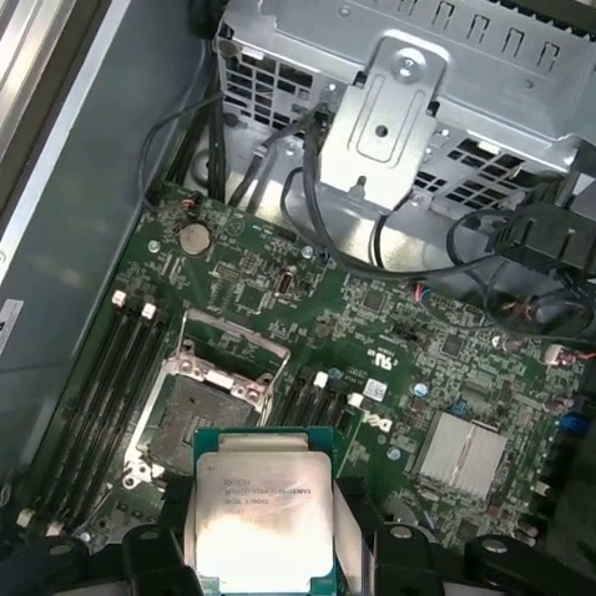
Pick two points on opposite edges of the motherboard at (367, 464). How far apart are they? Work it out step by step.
Physical size: about 30.5 cm
Edge pixels: (84, 348), (535, 533)
Size in pixels = sqrt((535 - 84)^2 + (533 - 348)^2) = 487 px
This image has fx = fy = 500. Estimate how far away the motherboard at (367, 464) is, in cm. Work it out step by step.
Depth = focal length * physical size / size in pixels = 500 * 30.5 / 487 = 31.3 cm
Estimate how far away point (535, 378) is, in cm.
31.7
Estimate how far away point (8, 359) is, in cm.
23.2
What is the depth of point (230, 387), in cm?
31.4
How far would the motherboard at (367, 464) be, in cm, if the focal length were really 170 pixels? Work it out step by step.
Depth = focal length * physical size / size in pixels = 170 * 30.5 / 487 = 10.6 cm
